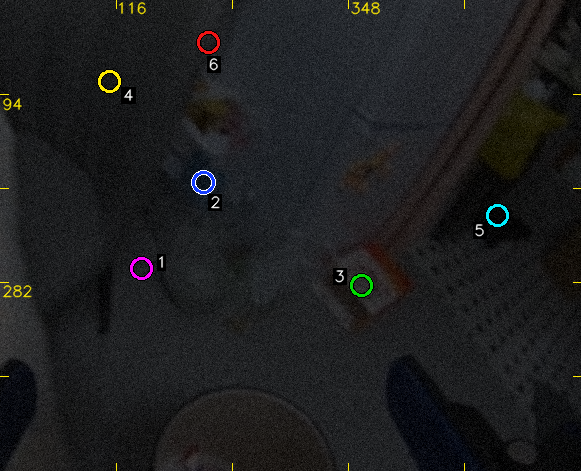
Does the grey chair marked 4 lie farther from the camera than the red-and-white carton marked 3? No
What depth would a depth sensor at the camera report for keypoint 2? 102.9 cm
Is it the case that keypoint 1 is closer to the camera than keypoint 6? No
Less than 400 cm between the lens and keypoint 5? Yes
